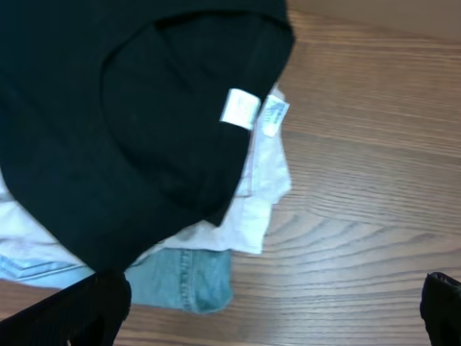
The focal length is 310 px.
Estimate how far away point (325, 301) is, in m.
0.297
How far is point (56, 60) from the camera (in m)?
0.200
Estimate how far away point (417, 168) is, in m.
0.347
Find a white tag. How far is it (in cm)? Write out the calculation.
Position in the image: (241, 107)
Opposite edges: (236, 124), (246, 92)
Apparent size = √((246 − 236)² + (124 − 92)²) = 34 px
True size ≈ 2.5 cm
Depth = focal length × true size / apparent size = 310 × 2.5 / 34 = 22.8 cm
